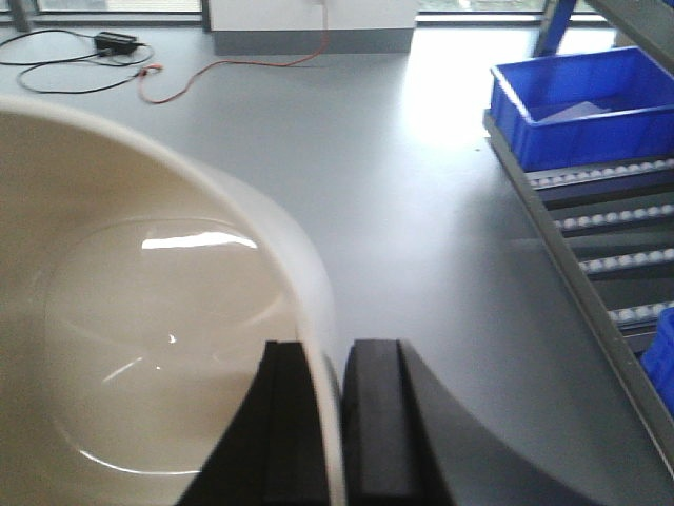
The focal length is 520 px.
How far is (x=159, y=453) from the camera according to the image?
171 mm

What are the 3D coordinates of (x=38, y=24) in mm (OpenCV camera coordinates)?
(-1462, -1024, 2553)

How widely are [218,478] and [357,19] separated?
2.575 m

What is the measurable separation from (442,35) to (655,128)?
1.504m

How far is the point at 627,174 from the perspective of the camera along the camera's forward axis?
1.432m

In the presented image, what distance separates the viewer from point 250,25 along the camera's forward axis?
2383mm

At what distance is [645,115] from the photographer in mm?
1393

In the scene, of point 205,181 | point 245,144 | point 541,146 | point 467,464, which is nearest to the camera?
point 467,464

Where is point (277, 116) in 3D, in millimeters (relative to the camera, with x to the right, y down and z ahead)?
(-245, -475, 2086)

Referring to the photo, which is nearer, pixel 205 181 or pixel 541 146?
pixel 205 181

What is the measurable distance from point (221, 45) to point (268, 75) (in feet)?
0.969

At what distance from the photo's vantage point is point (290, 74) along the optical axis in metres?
2.344

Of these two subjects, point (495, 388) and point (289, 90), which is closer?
point (495, 388)

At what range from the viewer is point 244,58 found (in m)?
2.438

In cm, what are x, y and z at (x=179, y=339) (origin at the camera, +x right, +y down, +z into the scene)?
(-5.3, 3.5, 17.3)

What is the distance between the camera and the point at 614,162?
149.1 cm

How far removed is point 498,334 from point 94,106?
1741mm

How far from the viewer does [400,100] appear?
7.249 ft

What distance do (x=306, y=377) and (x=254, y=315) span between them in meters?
0.075

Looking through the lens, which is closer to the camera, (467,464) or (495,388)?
(467,464)

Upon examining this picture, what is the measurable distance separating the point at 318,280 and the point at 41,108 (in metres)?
0.074

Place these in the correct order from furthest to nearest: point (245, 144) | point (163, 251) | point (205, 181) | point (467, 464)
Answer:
point (245, 144) → point (163, 251) → point (205, 181) → point (467, 464)

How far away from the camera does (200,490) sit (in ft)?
0.237
